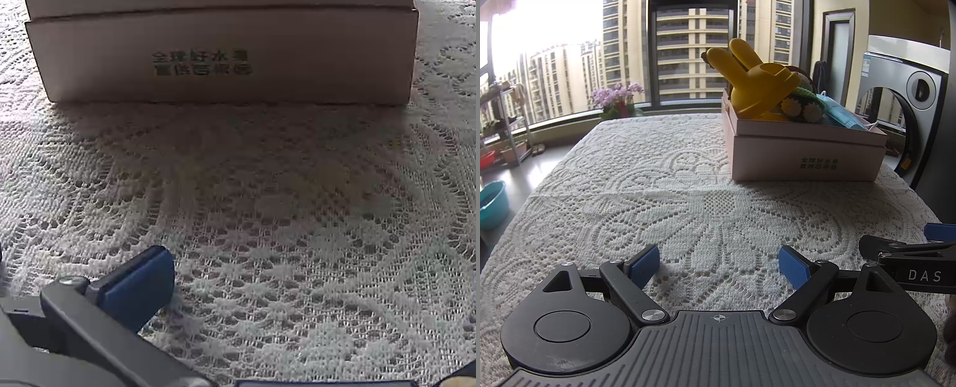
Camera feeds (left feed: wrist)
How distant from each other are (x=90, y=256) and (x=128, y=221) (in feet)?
0.070

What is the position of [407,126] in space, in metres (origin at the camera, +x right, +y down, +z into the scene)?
(0.078, -0.030, 0.203)

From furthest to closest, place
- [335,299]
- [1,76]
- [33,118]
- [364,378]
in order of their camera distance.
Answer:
[1,76], [33,118], [335,299], [364,378]

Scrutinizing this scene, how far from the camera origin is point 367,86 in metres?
0.211

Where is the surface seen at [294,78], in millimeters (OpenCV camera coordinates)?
(26, -54, 216)

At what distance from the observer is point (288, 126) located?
0.702ft

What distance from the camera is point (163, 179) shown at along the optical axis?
199mm

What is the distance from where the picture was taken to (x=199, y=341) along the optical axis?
0.476 ft

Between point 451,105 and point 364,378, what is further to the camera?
point 451,105

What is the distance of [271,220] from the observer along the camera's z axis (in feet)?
0.578

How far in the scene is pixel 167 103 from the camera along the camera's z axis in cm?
24.0

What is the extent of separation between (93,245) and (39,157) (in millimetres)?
74

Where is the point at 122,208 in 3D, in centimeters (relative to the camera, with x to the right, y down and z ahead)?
(-4.8, 0.7, 18.9)

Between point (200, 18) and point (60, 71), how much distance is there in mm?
90

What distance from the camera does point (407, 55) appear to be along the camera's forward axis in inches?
7.75

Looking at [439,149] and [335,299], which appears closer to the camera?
[335,299]

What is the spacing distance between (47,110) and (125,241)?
0.392 ft

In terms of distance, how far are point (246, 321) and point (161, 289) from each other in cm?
2.9

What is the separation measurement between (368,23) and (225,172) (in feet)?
0.297

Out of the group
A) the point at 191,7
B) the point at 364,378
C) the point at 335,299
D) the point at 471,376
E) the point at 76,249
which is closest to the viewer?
the point at 471,376

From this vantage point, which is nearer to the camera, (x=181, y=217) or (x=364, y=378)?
(x=364, y=378)

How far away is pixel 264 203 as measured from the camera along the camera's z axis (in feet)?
0.596

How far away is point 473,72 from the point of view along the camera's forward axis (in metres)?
0.231
